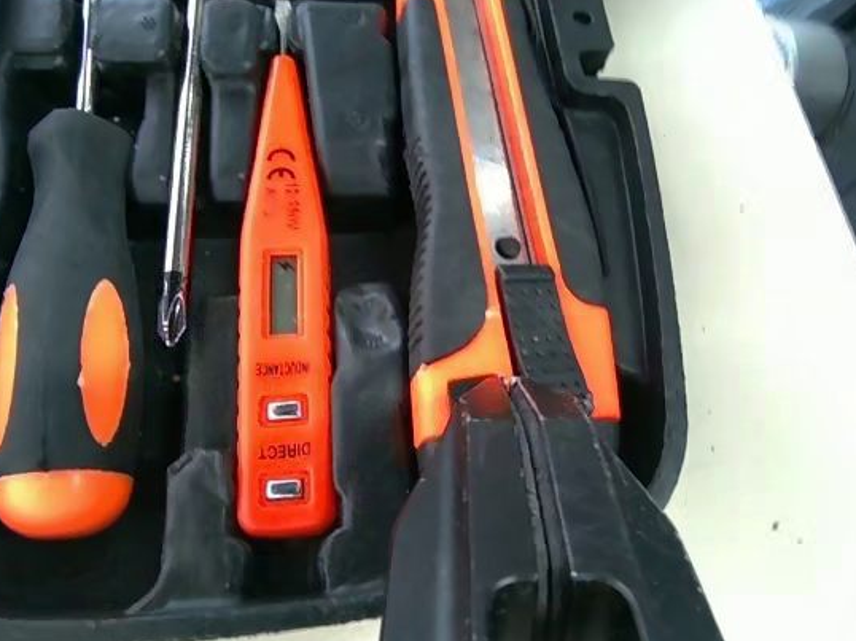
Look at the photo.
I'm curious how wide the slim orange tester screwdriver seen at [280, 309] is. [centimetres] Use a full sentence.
Width-wise, the slim orange tester screwdriver seen at [280, 309] comes in at 1.6cm.
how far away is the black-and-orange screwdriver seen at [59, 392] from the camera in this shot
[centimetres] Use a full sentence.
From the lens, the black-and-orange screwdriver seen at [59, 392] is about 10.7cm away.
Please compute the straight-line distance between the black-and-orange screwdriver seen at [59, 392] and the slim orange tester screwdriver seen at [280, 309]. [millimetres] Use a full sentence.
The actual distance between the black-and-orange screwdriver seen at [59, 392] and the slim orange tester screwdriver seen at [280, 309] is close to 40mm.
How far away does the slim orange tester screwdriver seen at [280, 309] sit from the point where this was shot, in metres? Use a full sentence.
The distance from the camera to the slim orange tester screwdriver seen at [280, 309] is 0.120m.
